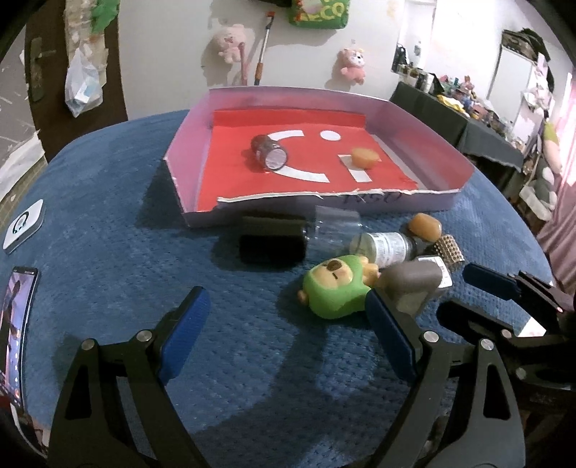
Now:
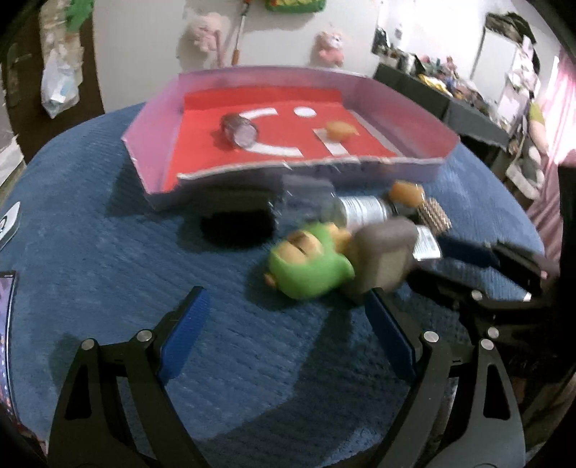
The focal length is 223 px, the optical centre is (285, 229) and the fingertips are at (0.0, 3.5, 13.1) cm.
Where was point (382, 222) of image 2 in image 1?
[407, 261]
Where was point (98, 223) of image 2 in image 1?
[128, 232]
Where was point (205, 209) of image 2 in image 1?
[241, 231]
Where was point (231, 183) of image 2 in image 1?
[265, 207]
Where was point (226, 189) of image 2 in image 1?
[263, 215]
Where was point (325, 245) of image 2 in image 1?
[355, 273]
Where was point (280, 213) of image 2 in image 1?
[312, 239]
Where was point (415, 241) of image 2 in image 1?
[439, 282]
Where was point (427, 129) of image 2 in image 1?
[445, 158]
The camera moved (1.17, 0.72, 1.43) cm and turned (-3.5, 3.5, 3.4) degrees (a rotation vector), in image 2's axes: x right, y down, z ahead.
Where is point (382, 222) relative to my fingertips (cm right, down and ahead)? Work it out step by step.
In image 1: (407, 261)
Lens distortion: too large to triangulate
Estimated depth ~ 11.3 cm
Right of the camera ~ 5.3 cm
Down from the camera ~ -0.4 cm
Offset = (right, down, depth) - fingertips = (5.3, -0.4, 11.3) - (0.0, 3.5, 13.1) = (5.3, -3.9, -1.8) cm
Between the fingers? no
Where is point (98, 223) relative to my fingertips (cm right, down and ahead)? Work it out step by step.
In image 1: (128, 232)
Lens distortion: too large to triangulate
Estimated depth ~ 14.2 cm
Right of the camera ~ -16.3 cm
Down from the camera ~ -0.6 cm
Offset = (right, down, depth) - fingertips = (-16.3, -0.6, 14.2) - (0.0, 3.5, 13.1) = (-16.3, -4.1, 1.1) cm
Between the fingers? no
